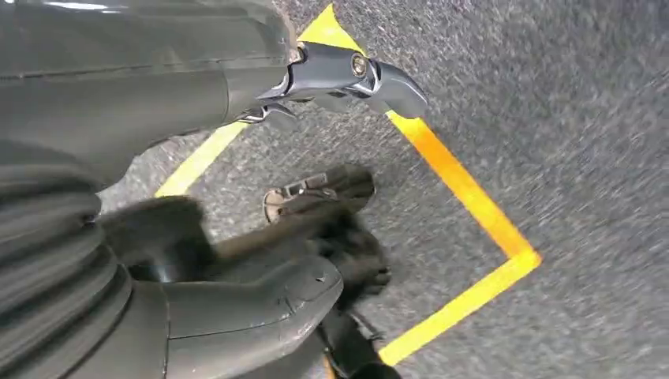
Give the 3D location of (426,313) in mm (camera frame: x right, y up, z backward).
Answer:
(191, -273, -750)

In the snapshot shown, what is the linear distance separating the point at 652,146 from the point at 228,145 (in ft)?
2.852

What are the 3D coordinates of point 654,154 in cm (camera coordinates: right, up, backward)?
(61.8, 7.3, -65.8)

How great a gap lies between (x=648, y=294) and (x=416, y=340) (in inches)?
19.19

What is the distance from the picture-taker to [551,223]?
0.695 m

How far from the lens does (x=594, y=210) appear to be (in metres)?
0.683

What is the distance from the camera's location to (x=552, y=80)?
2.173 ft

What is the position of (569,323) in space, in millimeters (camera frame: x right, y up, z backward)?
(490, -283, -716)

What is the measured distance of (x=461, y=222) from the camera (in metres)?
0.717

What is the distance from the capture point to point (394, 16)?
681 millimetres

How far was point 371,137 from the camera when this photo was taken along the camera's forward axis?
0.718 meters

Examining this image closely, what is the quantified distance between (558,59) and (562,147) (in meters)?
0.172

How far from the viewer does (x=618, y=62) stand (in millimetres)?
645

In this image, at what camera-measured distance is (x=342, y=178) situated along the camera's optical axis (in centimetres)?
70.4

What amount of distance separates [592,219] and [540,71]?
321mm

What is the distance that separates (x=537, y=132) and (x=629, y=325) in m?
0.454

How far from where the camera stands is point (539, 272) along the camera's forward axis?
71.0 cm

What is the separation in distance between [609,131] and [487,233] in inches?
12.10
